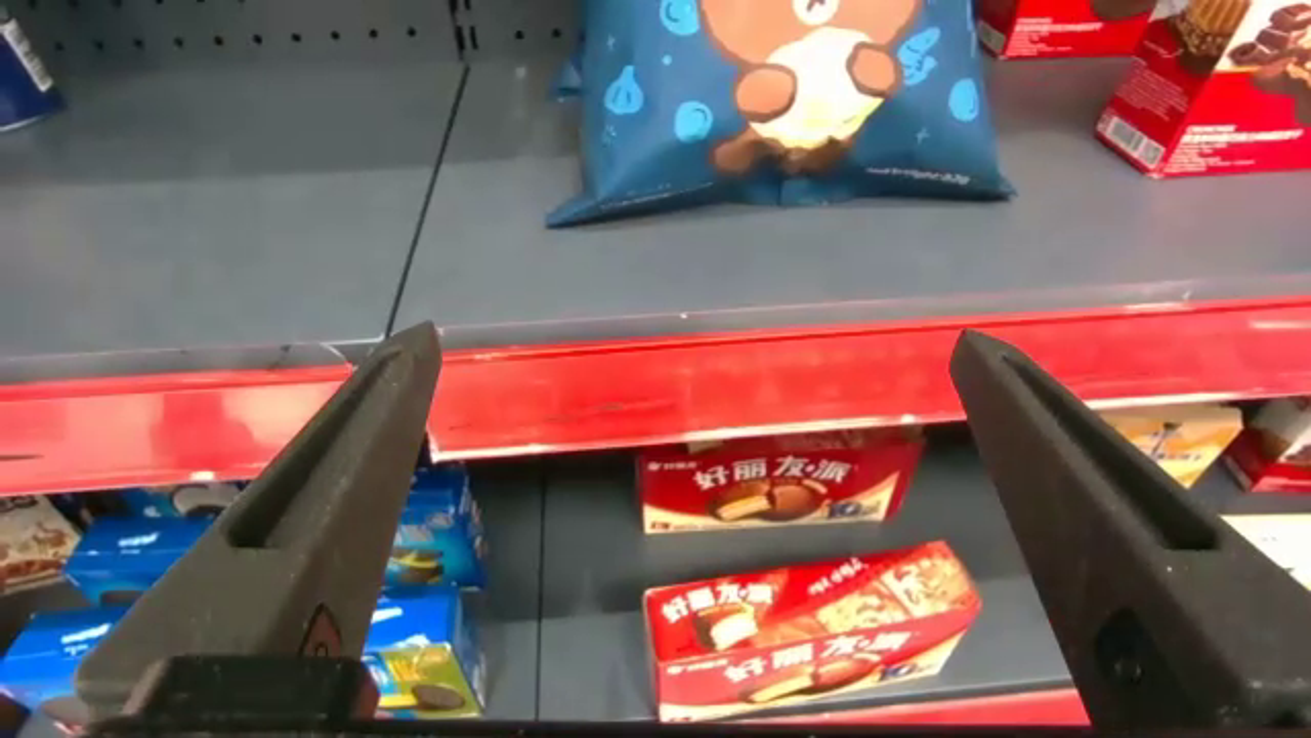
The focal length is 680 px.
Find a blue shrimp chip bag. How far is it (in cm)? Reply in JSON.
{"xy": [767, 101], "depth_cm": 28.0}
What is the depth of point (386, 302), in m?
0.27
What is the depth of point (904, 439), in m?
0.61
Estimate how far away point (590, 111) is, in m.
0.30
